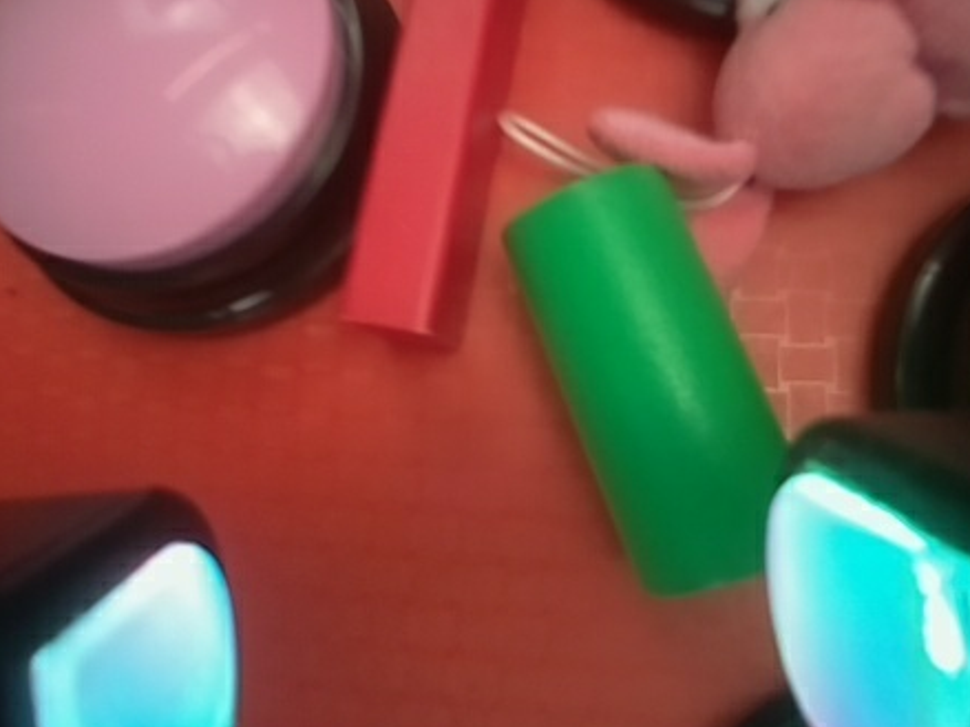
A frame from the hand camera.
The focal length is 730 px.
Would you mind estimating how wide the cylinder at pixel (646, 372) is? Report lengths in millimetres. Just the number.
27
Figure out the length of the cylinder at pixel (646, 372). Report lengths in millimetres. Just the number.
59
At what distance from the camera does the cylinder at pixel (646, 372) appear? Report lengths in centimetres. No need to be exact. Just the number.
10
